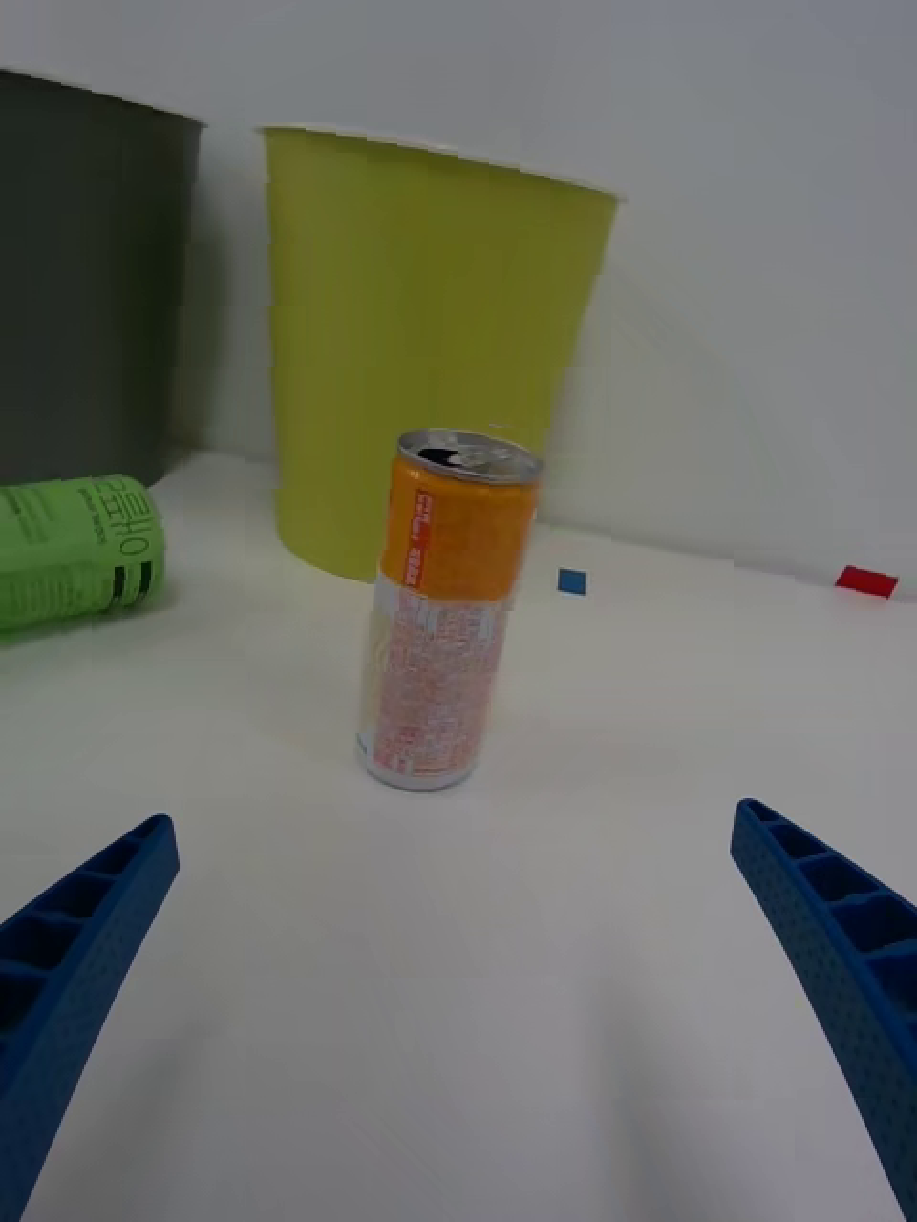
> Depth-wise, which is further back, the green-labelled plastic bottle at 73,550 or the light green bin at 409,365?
It's the light green bin.
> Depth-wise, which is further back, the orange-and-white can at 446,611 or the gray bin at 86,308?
It's the gray bin.
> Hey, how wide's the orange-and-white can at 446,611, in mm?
48mm or so.
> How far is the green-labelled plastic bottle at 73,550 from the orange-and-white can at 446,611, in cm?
About 18.1cm apart.
